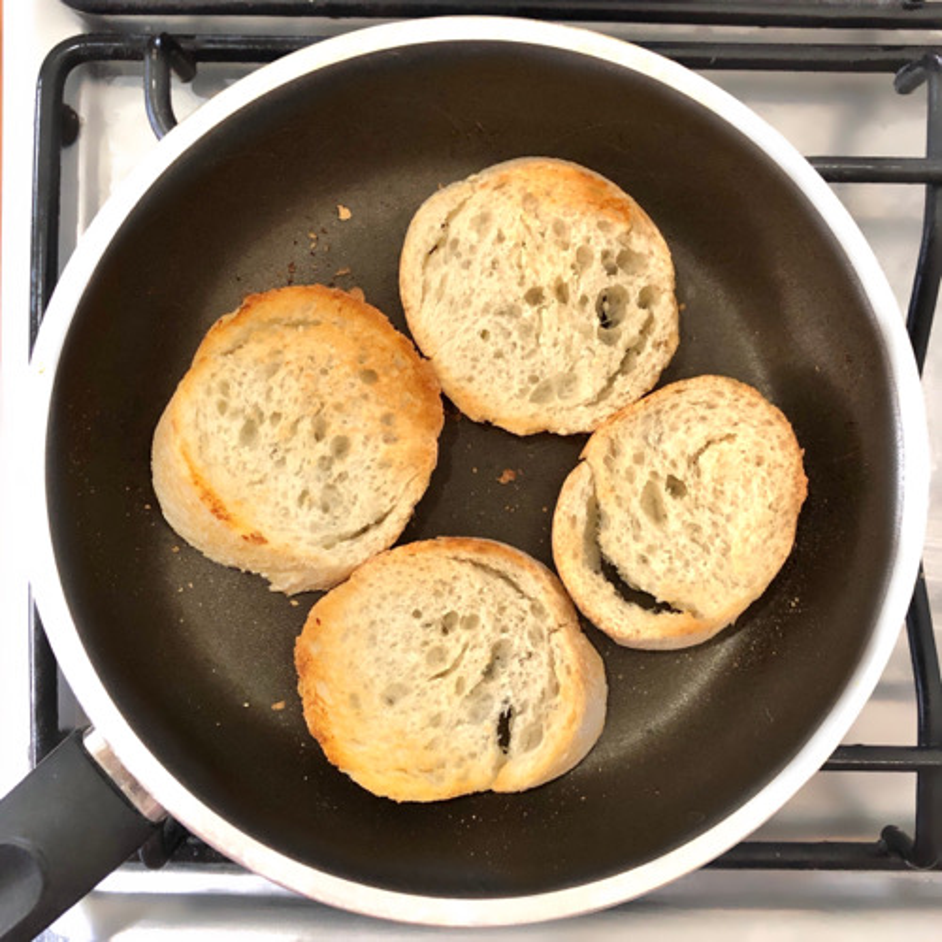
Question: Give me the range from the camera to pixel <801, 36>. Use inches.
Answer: I'd say 16.7 in.

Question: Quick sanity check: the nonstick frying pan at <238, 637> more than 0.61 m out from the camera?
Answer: No.

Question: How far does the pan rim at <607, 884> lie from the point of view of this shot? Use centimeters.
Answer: About 38.6 cm from the camera.

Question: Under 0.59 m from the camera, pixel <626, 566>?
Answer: Yes.

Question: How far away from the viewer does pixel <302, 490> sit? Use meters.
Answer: Looks like 0.406 m.

